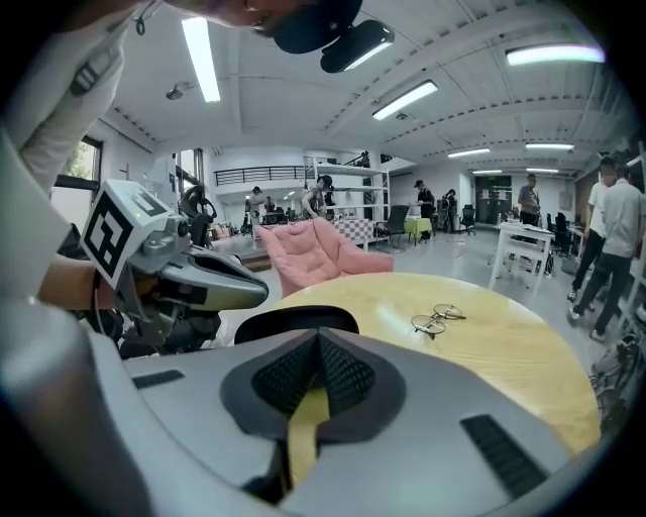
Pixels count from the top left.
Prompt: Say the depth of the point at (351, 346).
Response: roughly 0.08 meters

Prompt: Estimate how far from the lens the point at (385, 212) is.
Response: roughly 3.88 meters

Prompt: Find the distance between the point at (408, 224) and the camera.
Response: roughly 3.23 meters

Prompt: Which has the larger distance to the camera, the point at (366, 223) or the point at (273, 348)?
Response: the point at (366, 223)

